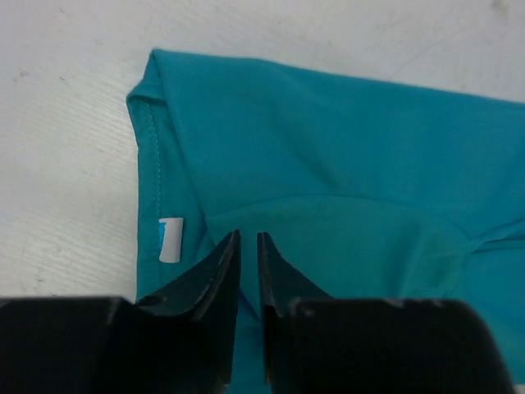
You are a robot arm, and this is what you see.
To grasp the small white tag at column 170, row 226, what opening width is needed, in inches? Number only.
0.5

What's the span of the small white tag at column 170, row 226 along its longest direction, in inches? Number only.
1.0

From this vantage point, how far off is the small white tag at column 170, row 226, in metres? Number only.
0.185

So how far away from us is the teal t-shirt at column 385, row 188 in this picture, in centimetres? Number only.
21.0

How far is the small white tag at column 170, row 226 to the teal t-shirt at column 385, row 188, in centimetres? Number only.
13.8

